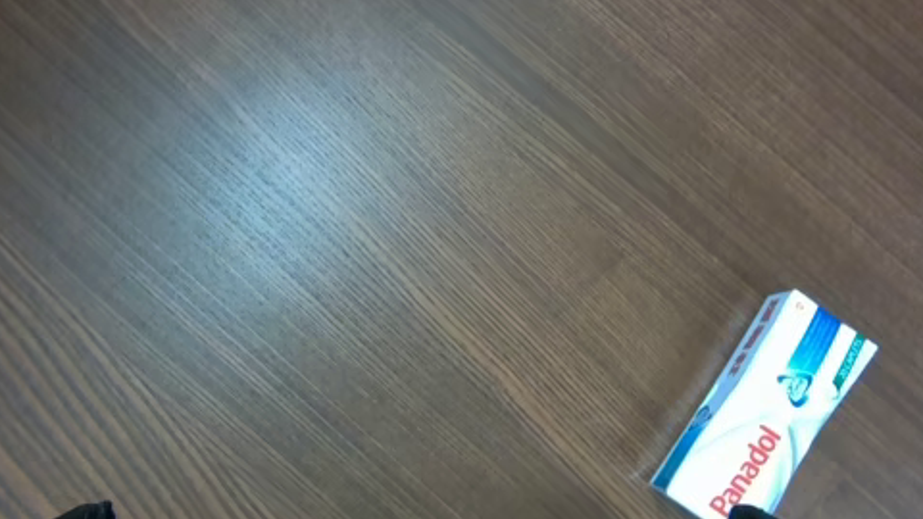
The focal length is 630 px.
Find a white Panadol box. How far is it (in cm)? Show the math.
Position in the image: (802, 354)
Edges: (700, 515), (829, 313)
Span in the image = √((829 − 700)² + (515 − 313)²) = 240 px
Real span ≈ 11.9 cm
Depth = focal length × real span ÷ span in the image = 630 × 11.9 ÷ 240 = 31.2 cm
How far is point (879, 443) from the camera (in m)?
0.33
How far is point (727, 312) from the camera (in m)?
0.33
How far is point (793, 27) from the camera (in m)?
0.35
